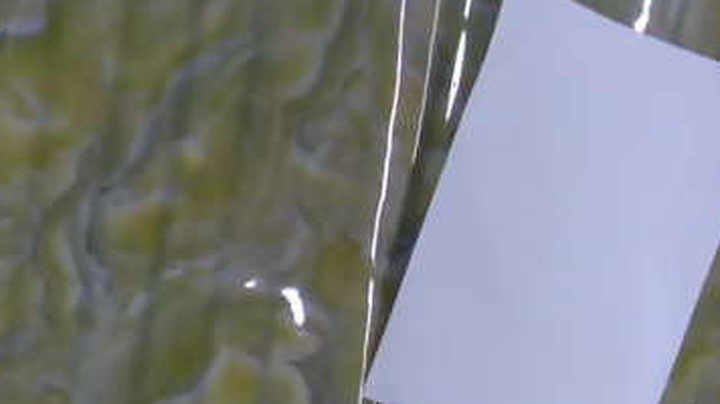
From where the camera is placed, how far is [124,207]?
588 millimetres

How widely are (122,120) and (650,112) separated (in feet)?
1.168

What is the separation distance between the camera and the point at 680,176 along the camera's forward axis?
643 mm

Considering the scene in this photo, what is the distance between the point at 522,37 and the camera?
2.025 feet

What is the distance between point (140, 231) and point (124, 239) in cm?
1.1

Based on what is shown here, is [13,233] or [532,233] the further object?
[532,233]

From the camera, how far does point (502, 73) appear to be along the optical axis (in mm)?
617

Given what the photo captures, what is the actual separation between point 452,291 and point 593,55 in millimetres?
188

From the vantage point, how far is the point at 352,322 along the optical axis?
0.613m

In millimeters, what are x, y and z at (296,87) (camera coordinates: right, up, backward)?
(-41, 74, -597)

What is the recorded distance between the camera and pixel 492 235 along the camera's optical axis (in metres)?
0.625

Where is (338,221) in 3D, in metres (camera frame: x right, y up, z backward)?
(-0.014, -0.013, -0.607)

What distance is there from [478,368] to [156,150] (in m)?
0.263

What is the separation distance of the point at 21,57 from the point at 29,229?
0.106 metres

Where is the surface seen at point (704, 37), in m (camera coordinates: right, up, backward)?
(0.239, 0.114, -0.640)

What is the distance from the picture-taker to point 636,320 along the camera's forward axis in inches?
25.42

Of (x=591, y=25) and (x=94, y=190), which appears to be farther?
(x=591, y=25)

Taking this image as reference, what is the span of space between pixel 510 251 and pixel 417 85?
0.428 feet

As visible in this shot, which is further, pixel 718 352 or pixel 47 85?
pixel 718 352

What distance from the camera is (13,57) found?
570mm

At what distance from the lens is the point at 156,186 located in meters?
0.590
